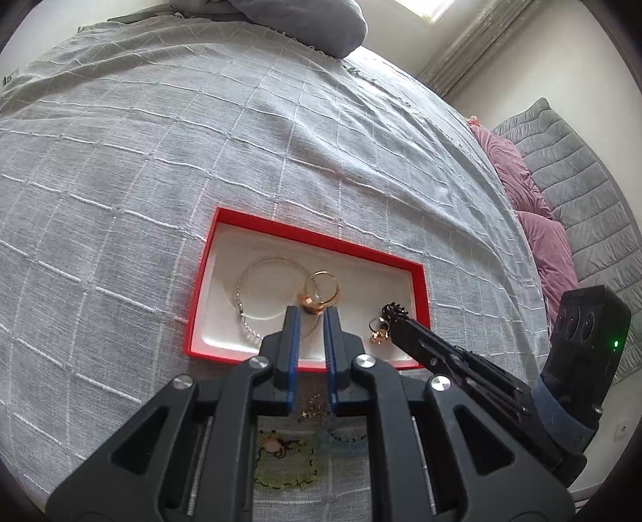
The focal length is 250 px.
1. nearer the camera? the spot at pixel (493, 121) or the spot at pixel (111, 182)
spot at pixel (111, 182)
2. How far is the spot at pixel (362, 274) from me, looking through this camera, in cm? Digits only.
19.5
3. Camera-to-spot at pixel (430, 309) range, in cm? Digits only.
27.6
